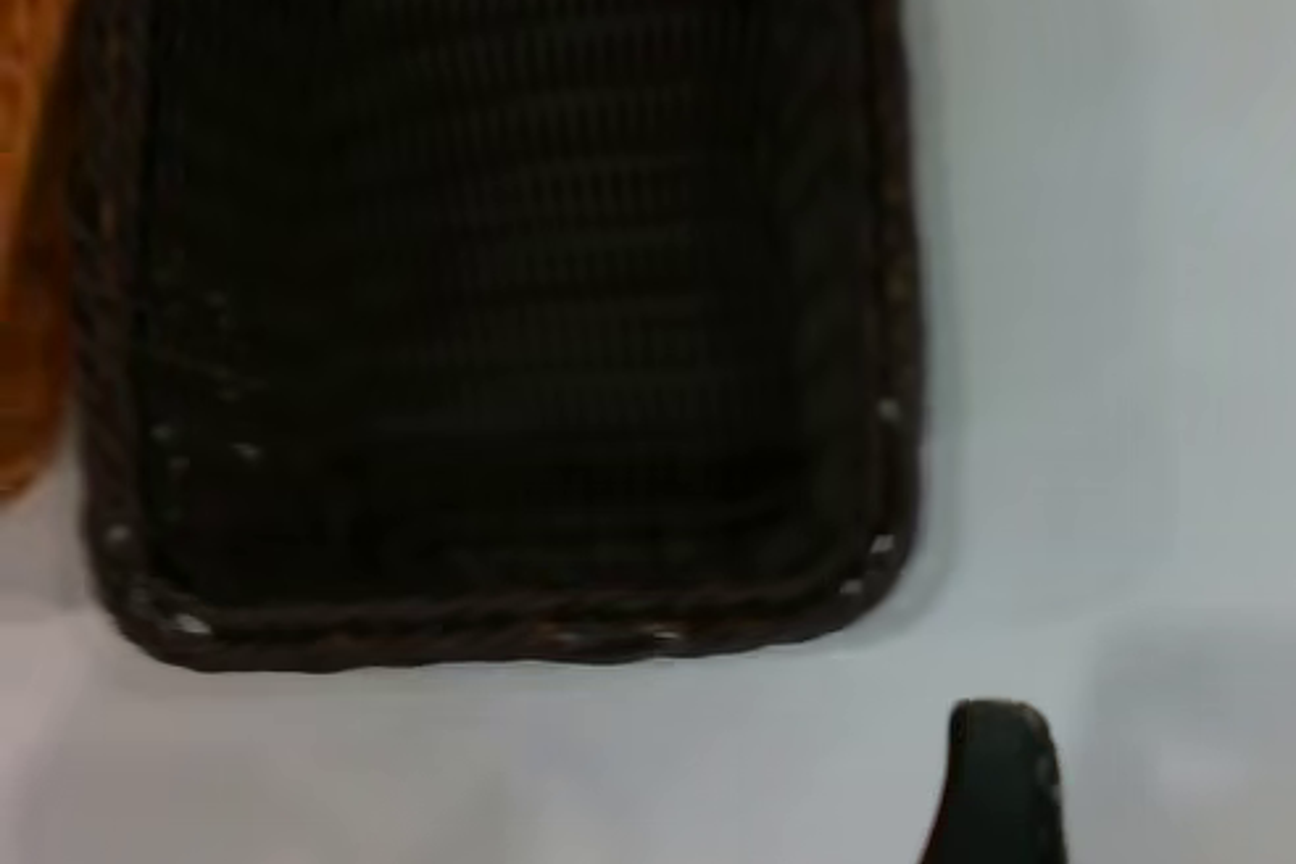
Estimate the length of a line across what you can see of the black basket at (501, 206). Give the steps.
True size ~ 21.4 cm
Edges: (75, 201), (912, 201)
Size in the image = 912 - 75 = 837 px
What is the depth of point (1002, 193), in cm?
48.0
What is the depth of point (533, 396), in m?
0.481
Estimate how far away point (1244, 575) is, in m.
0.450
